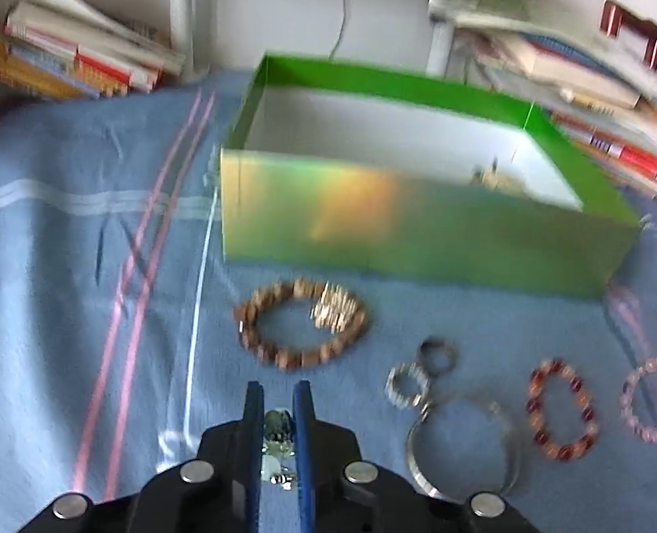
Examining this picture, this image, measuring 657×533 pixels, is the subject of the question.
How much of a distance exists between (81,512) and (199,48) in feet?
2.012

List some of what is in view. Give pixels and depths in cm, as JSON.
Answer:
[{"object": "green box", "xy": [409, 239], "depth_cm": 23.2}]

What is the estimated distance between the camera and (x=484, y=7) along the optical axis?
0.322 m

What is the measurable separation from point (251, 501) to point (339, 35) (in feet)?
2.010

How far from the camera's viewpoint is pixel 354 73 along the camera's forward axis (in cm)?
35.3

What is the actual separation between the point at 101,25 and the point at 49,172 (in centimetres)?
20.0

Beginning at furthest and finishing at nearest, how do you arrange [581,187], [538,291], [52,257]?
[581,187], [538,291], [52,257]

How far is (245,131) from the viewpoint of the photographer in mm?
265

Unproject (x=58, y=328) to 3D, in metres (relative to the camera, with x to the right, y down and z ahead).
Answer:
(-0.146, 0.033, 0.187)

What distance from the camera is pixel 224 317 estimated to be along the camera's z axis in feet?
0.705

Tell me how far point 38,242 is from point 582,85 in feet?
1.695

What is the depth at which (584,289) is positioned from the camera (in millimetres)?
263

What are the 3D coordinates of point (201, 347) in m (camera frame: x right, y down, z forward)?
(-0.064, 0.041, 0.199)

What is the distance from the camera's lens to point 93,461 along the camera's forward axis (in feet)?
0.470

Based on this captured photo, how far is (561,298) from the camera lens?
267mm

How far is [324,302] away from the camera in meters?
0.221

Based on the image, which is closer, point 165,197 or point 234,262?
point 234,262

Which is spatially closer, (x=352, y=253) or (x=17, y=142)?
(x=352, y=253)
